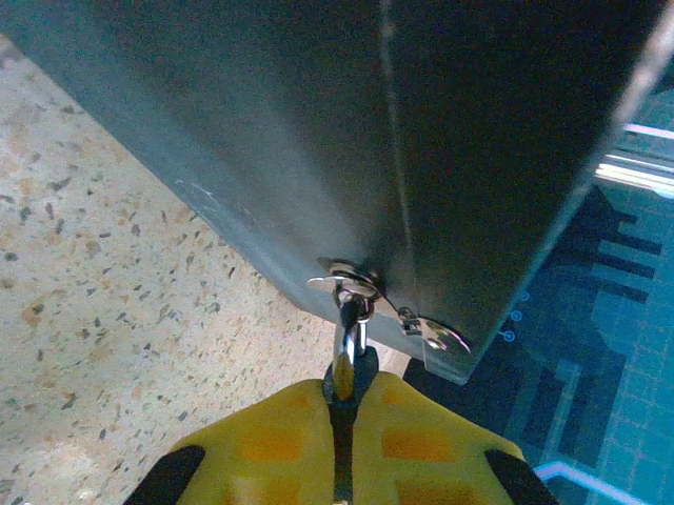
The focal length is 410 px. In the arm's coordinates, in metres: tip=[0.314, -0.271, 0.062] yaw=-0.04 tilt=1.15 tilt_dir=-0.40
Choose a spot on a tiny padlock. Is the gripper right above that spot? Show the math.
Tiny padlock: at (347, 341)
Where the gripper would land: (173, 321)
Gap right in the image ≈ 0.006 m
Gap up in the image ≈ 0.014 m (measured parallel to the ground, though from here the point appears below the landing spot)
Image right, in the arm's axes = (cos(yaw), sin(yaw)) = (cos(-0.04), sin(-0.04)) = (0.999, -0.040)
Image up, in the arm's axes = (-sin(yaw), cos(yaw)) = (0.040, 0.999)
Move = gap right * image right + gap up * image up = 0.006 * (0.999, -0.040) + 0.014 * (0.040, 0.999) = (0.007, 0.014) m
New position = tip + move = (0.314, -0.271) + (0.007, 0.014) = (0.321, -0.257) m
Length of the move = sqrt(0.007^2 + 0.014^2) = 0.016 m
Lined up (within 0.02 m)? 0.016 < 0.02, so yes
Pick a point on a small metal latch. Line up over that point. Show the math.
Small metal latch: at (347, 282)
Where the gripper would land: (173, 321)
Gap right in the image ≈ 0.017 m
Gap up in the image ≈ 0.020 m
Image right, in the arm's axes = (cos(yaw), sin(yaw)) = (cos(-0.04), sin(-0.04)) = (0.999, -0.040)
Image up, in the arm's axes = (-sin(yaw), cos(yaw)) = (0.040, 0.999)
Move = gap right * image right + gap up * image up = 0.017 * (0.999, -0.040) + 0.020 * (0.040, 0.999) = (0.018, 0.019) m
New position = tip + move = (0.314, -0.271) + (0.018, 0.019) = (0.332, -0.252) m
Length of the move = sqrt(0.018^2 + 0.019^2) = 0.026 m
Lined up before moving (within 0.02 m)? 0.026 >= 0.02, so no
